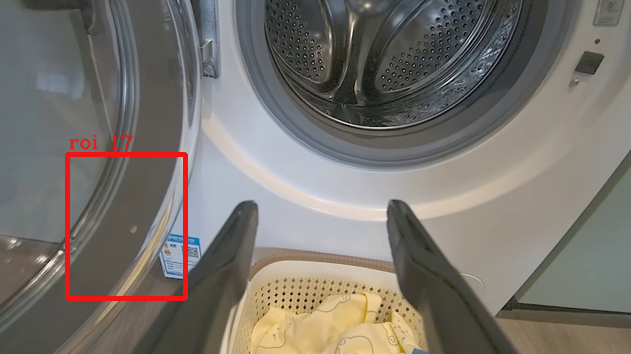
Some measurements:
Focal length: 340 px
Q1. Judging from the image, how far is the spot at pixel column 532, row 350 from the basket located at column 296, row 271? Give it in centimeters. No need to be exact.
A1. 45 cm

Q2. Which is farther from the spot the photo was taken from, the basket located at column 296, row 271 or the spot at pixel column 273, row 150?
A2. The basket located at column 296, row 271

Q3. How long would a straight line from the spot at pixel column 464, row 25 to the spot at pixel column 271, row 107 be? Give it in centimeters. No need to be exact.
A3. 22 cm

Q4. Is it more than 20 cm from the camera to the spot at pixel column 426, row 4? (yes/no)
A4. Yes

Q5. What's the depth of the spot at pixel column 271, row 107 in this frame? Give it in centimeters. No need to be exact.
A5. 39 cm

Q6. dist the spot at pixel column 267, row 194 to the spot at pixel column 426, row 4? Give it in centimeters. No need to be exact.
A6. 29 cm

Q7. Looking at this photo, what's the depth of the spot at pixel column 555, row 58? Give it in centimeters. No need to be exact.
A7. 33 cm

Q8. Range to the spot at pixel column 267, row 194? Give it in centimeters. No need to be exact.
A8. 45 cm

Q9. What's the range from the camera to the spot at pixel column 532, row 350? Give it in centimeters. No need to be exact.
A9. 59 cm

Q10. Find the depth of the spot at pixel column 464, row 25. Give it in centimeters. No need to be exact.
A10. 33 cm

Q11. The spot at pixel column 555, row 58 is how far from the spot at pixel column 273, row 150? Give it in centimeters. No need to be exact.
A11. 32 cm

